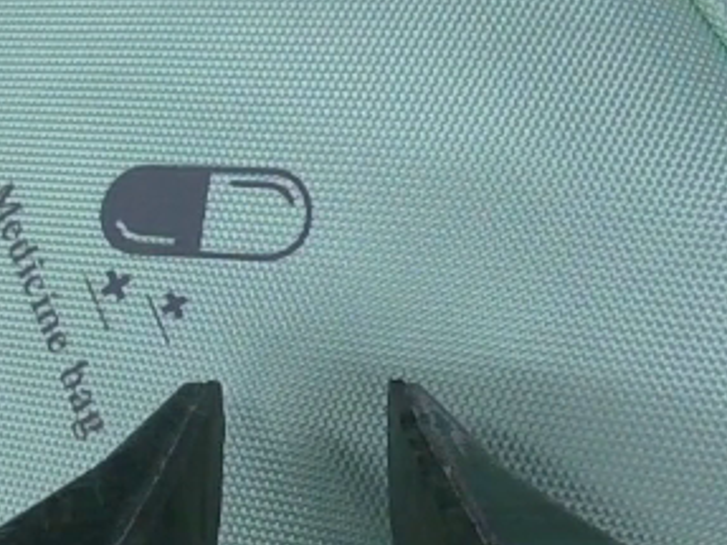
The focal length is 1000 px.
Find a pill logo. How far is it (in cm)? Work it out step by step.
Position in the image: (163, 211)
Opposite edges: (205, 256), (207, 168)
Size in pixels = √((207 − 205)² + (256 − 168)²) = 88 px
Physical size ≈ 1.6 cm
Depth = focal length × physical size / size in pixels = 1000 × 1.6 / 88 = 18.2 cm
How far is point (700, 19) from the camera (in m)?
0.16
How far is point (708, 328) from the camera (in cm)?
15.5
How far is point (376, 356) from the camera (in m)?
0.17
